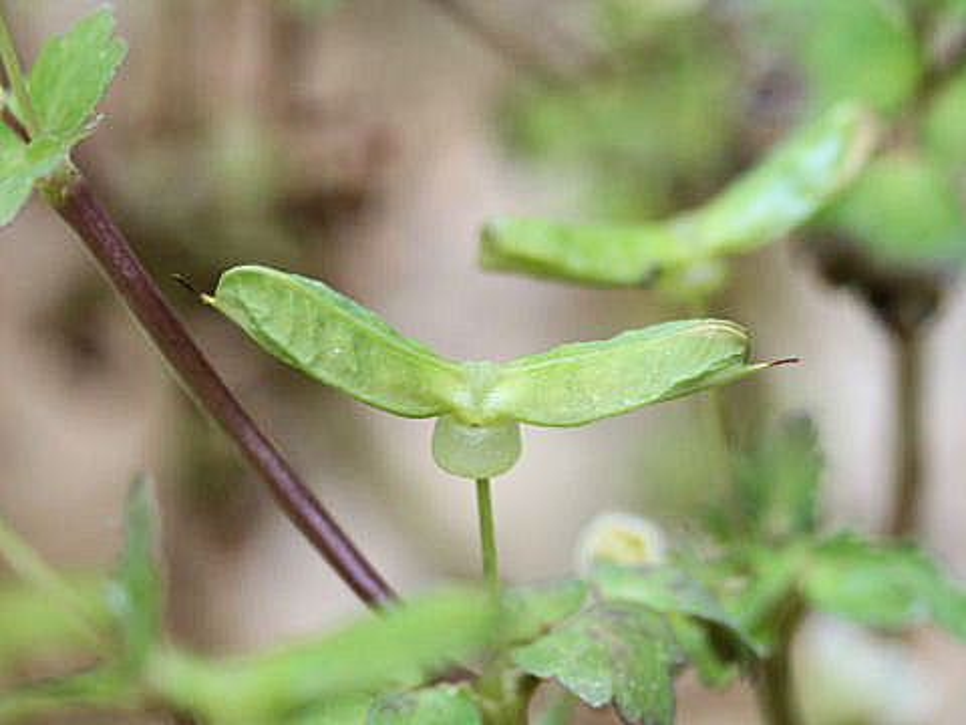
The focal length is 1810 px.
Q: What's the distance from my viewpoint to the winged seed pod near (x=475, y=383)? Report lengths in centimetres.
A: 7.0 centimetres
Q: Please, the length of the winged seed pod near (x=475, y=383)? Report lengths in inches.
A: 0.8 inches
